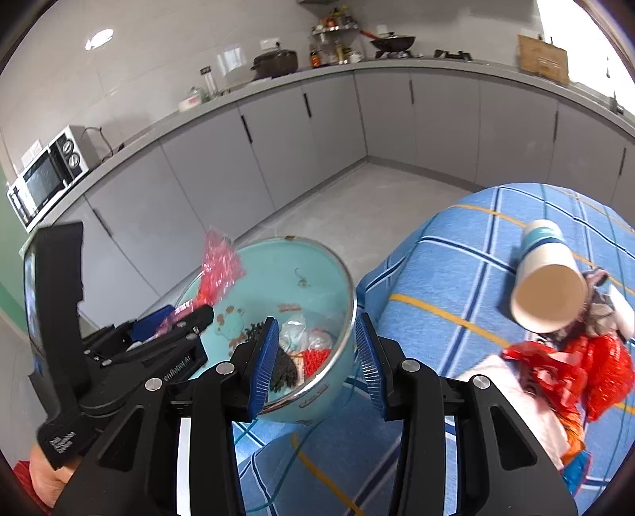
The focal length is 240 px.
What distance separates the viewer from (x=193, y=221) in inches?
41.43

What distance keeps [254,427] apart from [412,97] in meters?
1.588

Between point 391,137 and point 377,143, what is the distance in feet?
0.433

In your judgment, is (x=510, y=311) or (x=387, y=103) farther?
(x=387, y=103)

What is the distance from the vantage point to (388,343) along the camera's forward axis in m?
0.093

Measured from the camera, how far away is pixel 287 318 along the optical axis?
397 millimetres

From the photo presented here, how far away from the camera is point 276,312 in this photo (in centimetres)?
39.4

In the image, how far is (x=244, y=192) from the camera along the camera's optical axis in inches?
46.27

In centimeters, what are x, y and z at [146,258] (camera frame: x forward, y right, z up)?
(94.9, -77.6, 1.4)

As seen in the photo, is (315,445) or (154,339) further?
(315,445)

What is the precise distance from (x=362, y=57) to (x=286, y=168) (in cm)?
106.7

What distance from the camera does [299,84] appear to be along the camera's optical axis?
1.066 meters

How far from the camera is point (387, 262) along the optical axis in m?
0.321

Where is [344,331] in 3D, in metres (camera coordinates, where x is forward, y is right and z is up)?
(0.197, 0.025, -0.058)

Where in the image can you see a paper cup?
(551,285)

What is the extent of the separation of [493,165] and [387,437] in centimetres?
142.5

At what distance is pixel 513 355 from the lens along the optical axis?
122mm

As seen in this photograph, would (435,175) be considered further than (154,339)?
Yes
